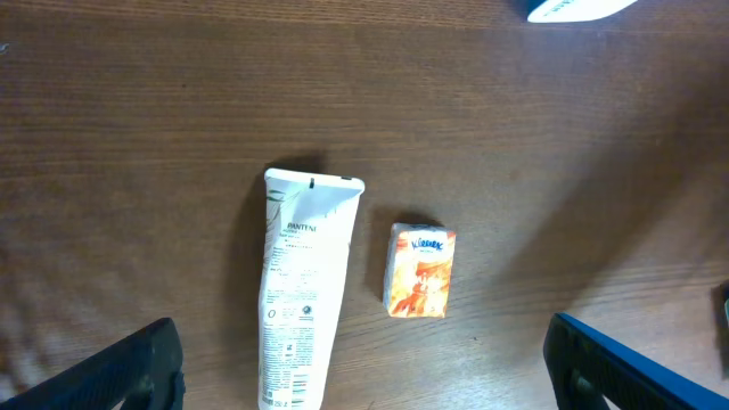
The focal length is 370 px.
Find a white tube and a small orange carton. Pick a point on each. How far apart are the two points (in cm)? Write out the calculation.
White tube: pixel (303, 284), depth ~ 27.2 cm
Small orange carton: pixel (419, 270), depth ~ 30.1 cm
Gap in the image plane ~ 9.0 cm
Depth gap = 30.1 - 27.2 = 2.9 cm
Distance = sqrt(gap in the image plane**2 + depth gap**2) = sqrt(9.0**2 + 2.9**2) = 9.5 cm
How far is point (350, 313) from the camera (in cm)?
32.2
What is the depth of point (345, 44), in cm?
28.2
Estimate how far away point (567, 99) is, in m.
0.340
